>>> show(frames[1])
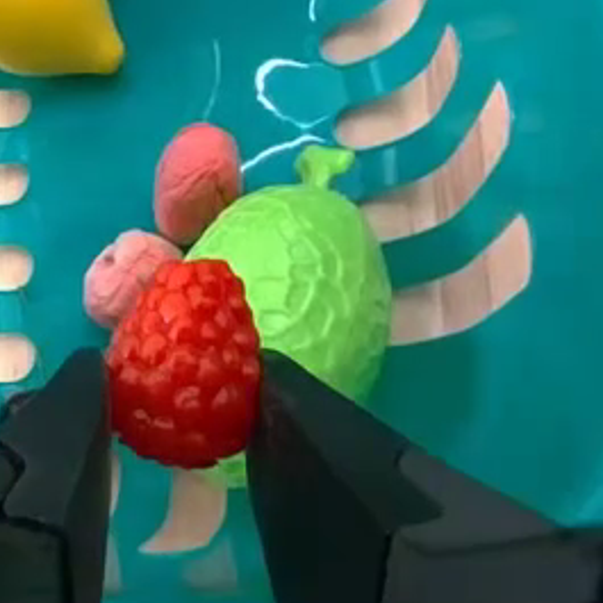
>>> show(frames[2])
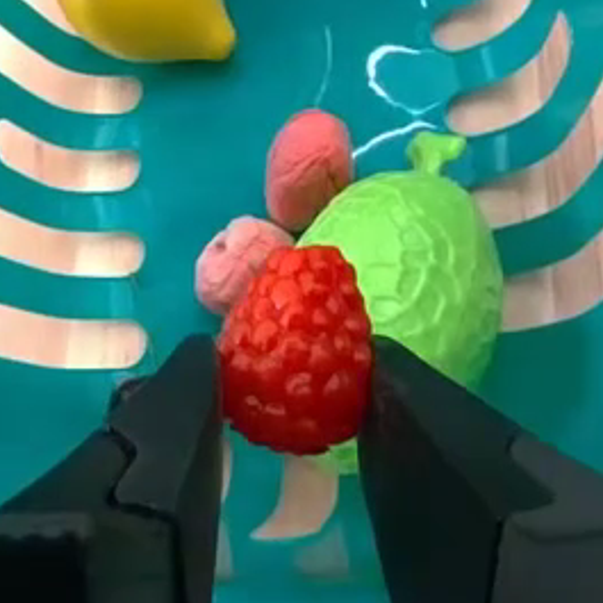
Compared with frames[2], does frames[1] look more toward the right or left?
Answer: right
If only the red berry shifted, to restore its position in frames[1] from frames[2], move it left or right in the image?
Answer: left
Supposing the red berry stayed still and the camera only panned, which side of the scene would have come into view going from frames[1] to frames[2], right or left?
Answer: left
